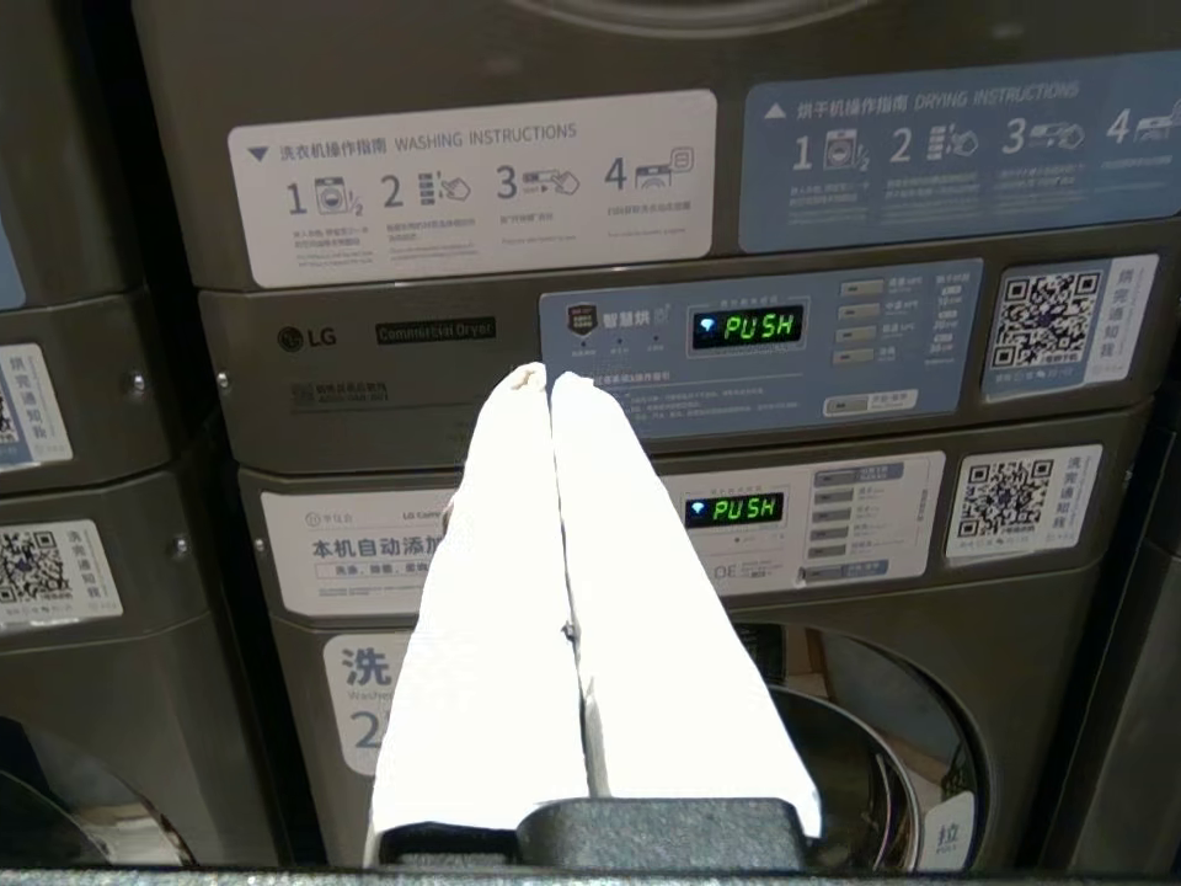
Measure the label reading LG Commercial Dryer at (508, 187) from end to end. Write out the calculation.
Actual span ≈ 28.5 cm
Endpoints: (240, 208), (714, 172)
Span in the image = √((714 − 240)² + (208 − 172)²) = 475 px
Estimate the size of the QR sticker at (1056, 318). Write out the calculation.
Actual span ≈ 6.7 cm
Endpoints: (995, 321), (1093, 317)
Span in the image = √((1093 − 995)² + (321 − 317)²) = 98 px
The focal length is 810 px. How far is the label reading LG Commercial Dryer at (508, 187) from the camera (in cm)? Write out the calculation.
Distance from the camera = focal length × actual span / span in the image = 810 × 28.5 / 475 = 48.6 cm
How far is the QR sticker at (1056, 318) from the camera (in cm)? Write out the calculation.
Distance from the camera = focal length × actual span / span in the image = 810 × 6.7 / 98 = 55.4 cm
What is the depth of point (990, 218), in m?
0.494
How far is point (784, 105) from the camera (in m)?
0.462
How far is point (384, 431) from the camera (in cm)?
54.9
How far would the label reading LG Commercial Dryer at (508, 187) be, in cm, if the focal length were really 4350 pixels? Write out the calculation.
Distance from the camera = focal length × actual span / span in the image = 4350 × 28.5 / 475 = 261.0 cm
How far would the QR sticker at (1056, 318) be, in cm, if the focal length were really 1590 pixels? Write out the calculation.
Distance from the camera = focal length × actual span / span in the image = 1590 × 6.7 / 98 = 108.7 cm
